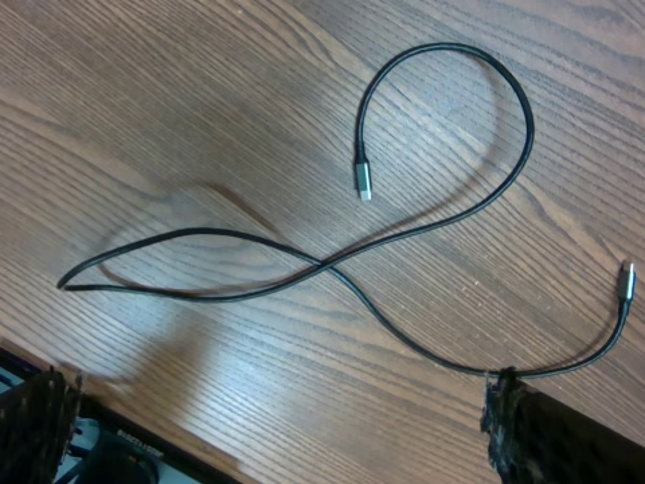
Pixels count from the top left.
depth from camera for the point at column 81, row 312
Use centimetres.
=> 36.0
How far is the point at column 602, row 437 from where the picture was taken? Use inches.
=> 2.8
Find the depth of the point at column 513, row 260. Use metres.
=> 0.364
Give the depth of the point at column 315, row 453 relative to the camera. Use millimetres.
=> 412
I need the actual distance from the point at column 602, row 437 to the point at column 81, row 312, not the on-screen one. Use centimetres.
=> 38.4
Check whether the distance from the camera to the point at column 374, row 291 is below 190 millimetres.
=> Nope.
